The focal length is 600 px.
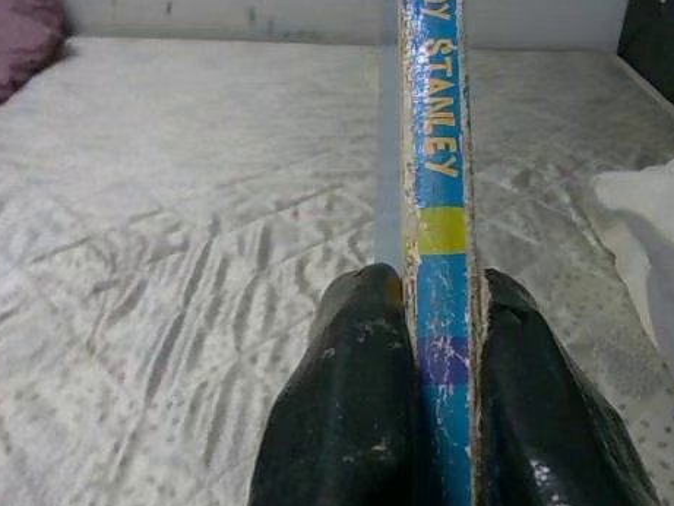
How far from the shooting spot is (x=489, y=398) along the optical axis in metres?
0.065

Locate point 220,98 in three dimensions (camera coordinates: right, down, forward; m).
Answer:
(-0.204, -0.272, 1.072)

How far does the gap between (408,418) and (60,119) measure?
1069 millimetres

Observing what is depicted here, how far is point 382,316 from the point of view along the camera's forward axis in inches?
3.02

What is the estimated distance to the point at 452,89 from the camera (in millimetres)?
89

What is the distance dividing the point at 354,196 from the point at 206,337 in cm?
30.1

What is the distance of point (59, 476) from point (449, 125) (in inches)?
19.21

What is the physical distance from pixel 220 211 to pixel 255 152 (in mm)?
163

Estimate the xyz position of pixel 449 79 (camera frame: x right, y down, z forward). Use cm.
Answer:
(1.7, -2.6, 8.9)

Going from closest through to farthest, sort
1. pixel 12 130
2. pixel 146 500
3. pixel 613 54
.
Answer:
pixel 146 500 → pixel 12 130 → pixel 613 54

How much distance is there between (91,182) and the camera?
841 mm

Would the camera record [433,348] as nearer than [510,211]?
Yes

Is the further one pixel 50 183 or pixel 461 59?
pixel 50 183

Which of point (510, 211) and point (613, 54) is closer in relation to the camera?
point (510, 211)

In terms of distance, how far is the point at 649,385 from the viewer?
1.765 feet

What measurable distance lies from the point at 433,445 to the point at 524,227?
71.6 centimetres

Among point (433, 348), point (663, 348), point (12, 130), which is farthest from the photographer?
point (12, 130)

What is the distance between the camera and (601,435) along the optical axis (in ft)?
0.193

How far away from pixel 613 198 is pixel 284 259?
0.381 m

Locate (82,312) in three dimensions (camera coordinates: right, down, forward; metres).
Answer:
(-0.256, 0.060, 0.626)

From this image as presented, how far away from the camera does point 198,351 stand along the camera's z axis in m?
0.576

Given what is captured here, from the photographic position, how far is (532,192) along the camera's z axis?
814 millimetres

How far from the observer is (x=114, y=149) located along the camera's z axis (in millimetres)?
917
